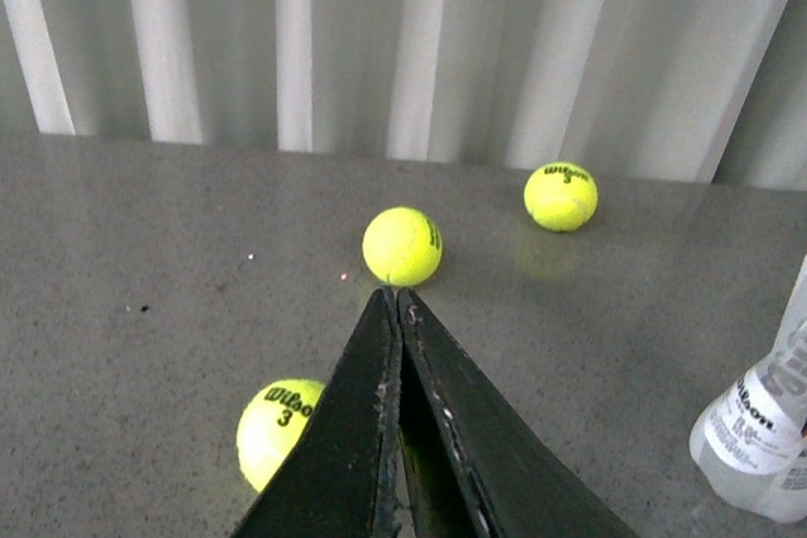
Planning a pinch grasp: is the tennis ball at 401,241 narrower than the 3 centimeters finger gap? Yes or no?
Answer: no
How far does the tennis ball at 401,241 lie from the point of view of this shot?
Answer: I'd say 49.2 centimeters.
